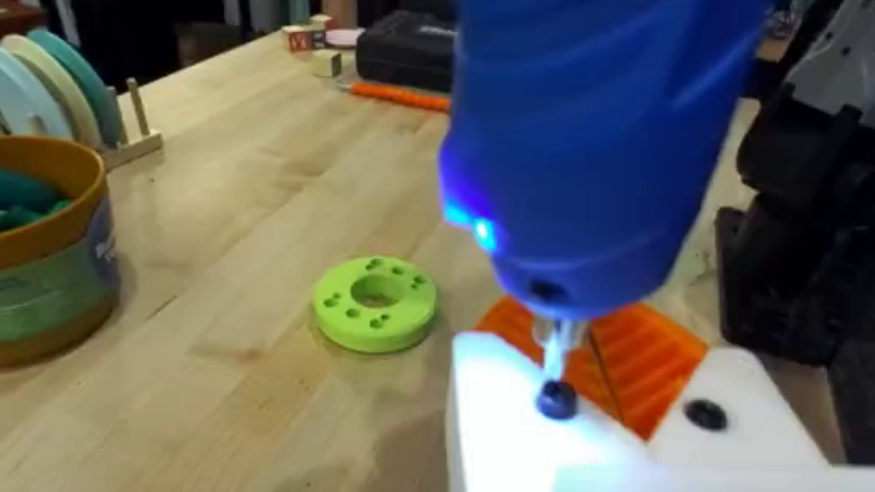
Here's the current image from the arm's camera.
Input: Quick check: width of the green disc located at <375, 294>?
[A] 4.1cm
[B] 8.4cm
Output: B
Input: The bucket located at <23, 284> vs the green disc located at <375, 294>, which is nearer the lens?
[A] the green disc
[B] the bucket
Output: B
